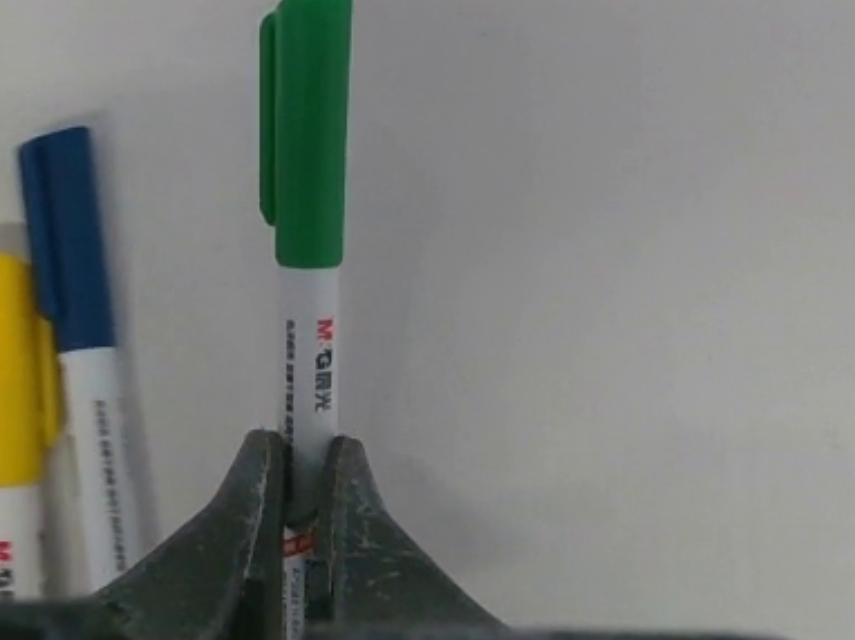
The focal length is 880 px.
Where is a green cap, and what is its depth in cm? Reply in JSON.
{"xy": [305, 30], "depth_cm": 12.4}
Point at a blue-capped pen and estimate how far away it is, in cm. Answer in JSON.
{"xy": [57, 164], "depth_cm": 15.8}
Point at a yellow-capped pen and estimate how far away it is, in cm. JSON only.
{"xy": [7, 339], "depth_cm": 15.4}
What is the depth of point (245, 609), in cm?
7.9
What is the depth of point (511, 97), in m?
0.187
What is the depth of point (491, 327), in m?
0.182
